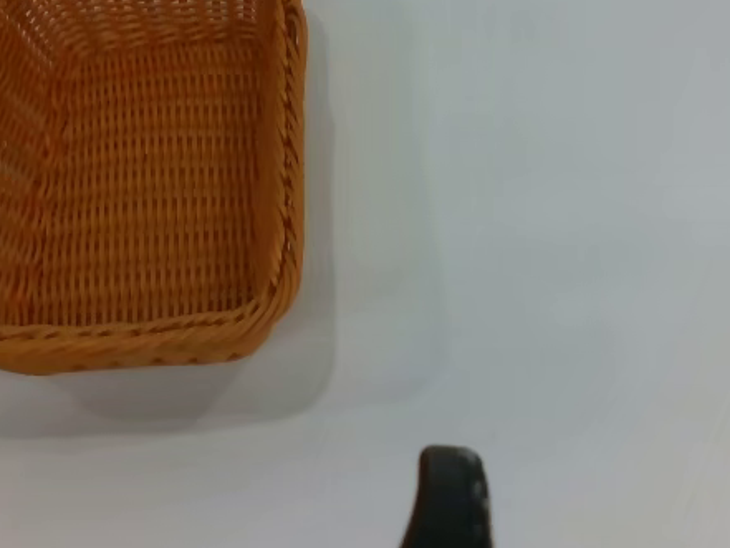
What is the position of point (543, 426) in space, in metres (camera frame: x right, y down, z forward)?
(0.088, 0.075, 0.499)

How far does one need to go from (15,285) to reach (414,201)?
8.89 inches

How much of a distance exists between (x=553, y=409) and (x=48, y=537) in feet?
0.825

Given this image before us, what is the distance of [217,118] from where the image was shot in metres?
0.614

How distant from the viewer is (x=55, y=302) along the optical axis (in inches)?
21.66

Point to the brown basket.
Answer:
(110,136)

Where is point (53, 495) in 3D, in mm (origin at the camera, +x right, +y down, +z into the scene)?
(-152, 108, 495)

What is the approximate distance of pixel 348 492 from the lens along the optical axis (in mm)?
488

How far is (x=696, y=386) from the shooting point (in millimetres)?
505

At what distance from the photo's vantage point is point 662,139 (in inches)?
22.96

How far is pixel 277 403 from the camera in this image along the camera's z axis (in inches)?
20.19

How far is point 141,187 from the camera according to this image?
58.8cm

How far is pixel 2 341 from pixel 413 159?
251 mm

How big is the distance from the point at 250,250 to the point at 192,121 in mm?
105

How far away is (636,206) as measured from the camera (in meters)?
0.561
